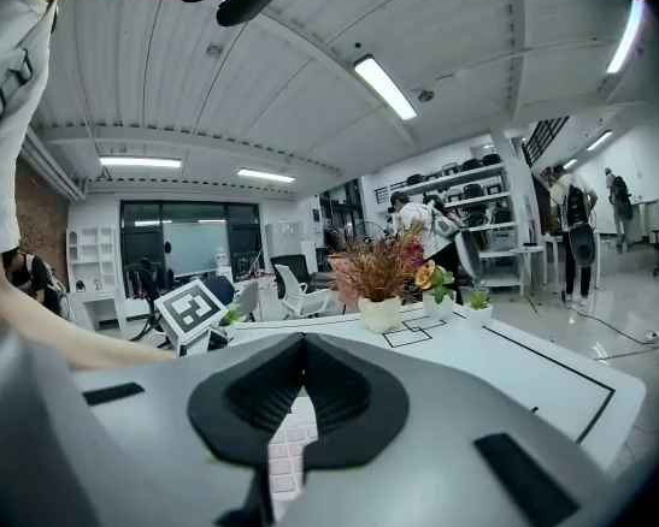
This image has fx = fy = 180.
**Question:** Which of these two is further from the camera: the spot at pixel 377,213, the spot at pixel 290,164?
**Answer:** The spot at pixel 377,213.

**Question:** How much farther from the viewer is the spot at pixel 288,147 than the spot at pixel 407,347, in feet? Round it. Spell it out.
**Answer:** Eight feet.

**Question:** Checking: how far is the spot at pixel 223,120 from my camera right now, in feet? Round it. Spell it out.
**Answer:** Six feet.

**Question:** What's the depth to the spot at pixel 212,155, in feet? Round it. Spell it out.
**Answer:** Eight feet.

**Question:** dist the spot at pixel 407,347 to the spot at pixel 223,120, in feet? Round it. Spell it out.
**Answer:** Nine feet.

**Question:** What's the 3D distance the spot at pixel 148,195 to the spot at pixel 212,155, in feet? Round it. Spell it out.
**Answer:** Six feet.

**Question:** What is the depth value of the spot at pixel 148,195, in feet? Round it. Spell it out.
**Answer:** Nine feet.

